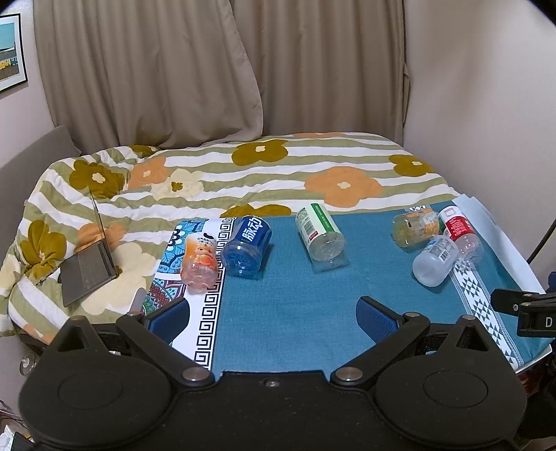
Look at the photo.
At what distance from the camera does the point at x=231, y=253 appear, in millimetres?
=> 388 millimetres.
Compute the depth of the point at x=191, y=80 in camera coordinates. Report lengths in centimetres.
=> 113.8 centimetres.
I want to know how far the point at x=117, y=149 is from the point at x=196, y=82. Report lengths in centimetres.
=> 60.2 centimetres.
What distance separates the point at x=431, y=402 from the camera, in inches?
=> 1.7 inches.
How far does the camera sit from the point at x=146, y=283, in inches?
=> 25.6 inches.
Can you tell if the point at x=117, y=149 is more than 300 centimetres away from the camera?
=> No.
